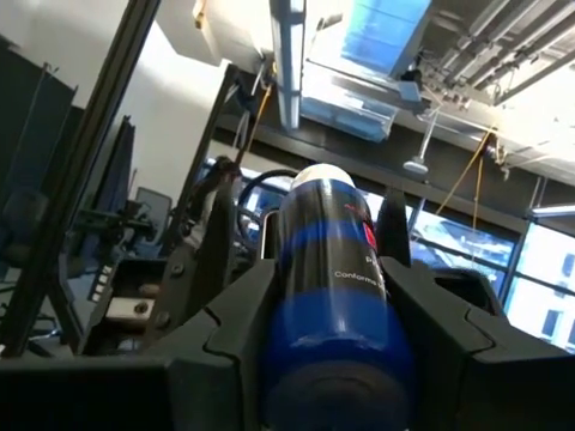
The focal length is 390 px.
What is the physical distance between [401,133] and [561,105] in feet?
5.420

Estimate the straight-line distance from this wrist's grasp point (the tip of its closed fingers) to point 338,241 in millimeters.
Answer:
14

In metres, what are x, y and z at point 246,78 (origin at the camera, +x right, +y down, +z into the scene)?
(-0.450, -1.498, 4.252)

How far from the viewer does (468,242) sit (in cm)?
432.9

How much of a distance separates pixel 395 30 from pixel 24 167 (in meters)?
2.964

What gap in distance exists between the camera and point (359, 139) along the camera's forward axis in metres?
4.527

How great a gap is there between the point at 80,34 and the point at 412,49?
104.23 inches

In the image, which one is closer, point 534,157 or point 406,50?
point 406,50

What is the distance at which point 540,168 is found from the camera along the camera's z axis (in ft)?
12.798

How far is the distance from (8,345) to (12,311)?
5.1cm

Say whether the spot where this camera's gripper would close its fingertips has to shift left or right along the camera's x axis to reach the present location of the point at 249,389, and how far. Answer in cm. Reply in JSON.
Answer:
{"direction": "left", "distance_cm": 2.0}

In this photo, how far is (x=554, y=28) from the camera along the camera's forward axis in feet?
7.953

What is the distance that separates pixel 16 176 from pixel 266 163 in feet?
8.270

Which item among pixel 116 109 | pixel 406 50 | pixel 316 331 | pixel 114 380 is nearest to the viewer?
pixel 114 380

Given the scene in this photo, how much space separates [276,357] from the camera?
0.252 feet

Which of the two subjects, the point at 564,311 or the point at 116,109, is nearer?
the point at 116,109

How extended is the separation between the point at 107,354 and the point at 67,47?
11.881 ft

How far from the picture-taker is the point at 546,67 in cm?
273.4

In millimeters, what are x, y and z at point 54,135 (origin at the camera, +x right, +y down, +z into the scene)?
(-1871, -640, 3144)

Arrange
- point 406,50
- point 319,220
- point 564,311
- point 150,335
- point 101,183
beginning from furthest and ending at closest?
1. point 564,311
2. point 101,183
3. point 406,50
4. point 150,335
5. point 319,220

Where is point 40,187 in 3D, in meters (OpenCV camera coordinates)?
(-1.978, -0.225, 3.136)

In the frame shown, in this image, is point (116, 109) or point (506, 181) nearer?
point (116, 109)

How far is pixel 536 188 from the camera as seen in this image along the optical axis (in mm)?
4166

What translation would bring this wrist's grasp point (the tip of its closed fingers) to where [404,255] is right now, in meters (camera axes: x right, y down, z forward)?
(0.023, -0.005, 0.010)

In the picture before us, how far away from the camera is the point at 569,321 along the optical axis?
4047 mm

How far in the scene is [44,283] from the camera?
23.61 inches

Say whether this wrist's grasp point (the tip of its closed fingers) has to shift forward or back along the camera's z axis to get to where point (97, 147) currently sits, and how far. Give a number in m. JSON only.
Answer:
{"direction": "forward", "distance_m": 0.509}
